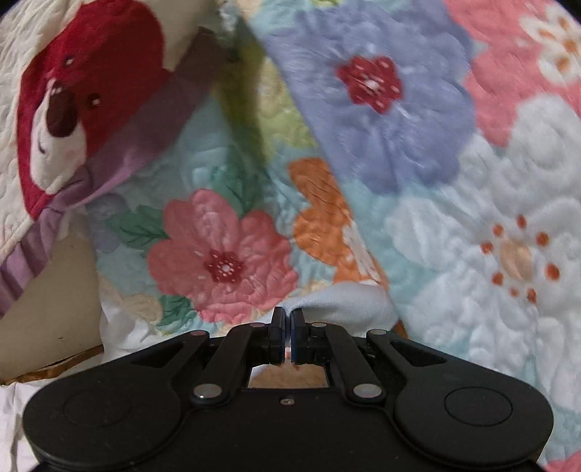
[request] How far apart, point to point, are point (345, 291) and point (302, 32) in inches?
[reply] 6.7
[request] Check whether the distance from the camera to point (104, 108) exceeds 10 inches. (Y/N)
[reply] N.
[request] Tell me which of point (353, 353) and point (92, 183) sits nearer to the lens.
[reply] point (353, 353)
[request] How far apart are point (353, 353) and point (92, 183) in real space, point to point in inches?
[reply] 9.4
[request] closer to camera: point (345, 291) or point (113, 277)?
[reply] point (345, 291)
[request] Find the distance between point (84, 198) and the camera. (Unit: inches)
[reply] 7.4
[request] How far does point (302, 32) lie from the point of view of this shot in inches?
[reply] 5.4
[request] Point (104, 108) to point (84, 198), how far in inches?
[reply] 3.2
